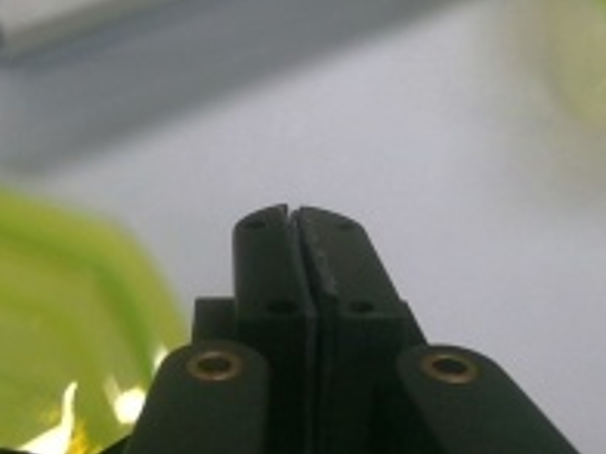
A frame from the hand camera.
point 554,372 minus point 168,378 depth	107 millimeters
point 341,88 depth value	220 millimeters
point 162,406-point 100,183 closer to camera	point 162,406
viewer distance to point 199,112	206 millimeters
